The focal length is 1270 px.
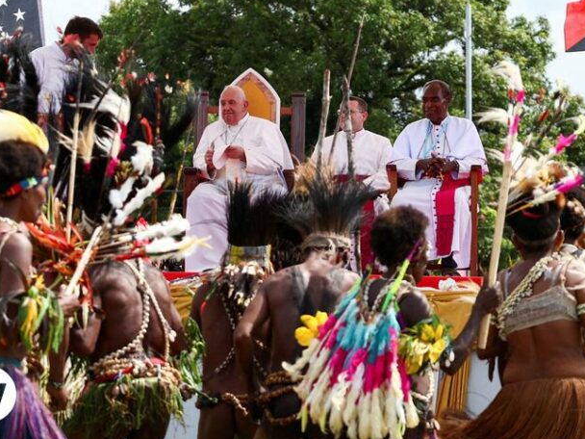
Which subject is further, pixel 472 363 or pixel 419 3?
pixel 419 3

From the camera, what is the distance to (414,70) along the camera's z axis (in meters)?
27.6

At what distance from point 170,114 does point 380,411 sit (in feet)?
9.90

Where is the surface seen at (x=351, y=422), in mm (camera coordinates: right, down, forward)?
(247, 844, 5306)

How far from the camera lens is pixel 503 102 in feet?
89.7

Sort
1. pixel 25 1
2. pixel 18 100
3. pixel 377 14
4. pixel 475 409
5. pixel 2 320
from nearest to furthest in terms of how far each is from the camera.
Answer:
pixel 2 320 < pixel 18 100 < pixel 475 409 < pixel 25 1 < pixel 377 14

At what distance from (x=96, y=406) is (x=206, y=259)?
13.7 ft

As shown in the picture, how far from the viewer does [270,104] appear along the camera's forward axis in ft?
38.6

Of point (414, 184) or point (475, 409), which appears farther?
point (414, 184)

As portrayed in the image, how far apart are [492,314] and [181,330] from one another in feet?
5.47

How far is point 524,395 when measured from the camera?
626cm

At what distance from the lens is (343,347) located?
5.37 m

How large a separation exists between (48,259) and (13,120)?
2.29ft

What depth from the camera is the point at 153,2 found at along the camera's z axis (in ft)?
97.7

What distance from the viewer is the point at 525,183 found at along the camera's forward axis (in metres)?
6.18

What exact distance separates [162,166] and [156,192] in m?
0.52

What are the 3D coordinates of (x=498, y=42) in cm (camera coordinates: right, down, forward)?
(468, -400, 2880)

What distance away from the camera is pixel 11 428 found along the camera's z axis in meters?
5.31

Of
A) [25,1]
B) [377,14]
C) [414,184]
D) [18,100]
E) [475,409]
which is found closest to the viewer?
[18,100]

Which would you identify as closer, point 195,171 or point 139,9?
point 195,171

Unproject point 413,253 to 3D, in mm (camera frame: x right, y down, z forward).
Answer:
(528, 149, 5559)

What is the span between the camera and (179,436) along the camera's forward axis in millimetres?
9072

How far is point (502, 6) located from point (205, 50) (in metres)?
7.22
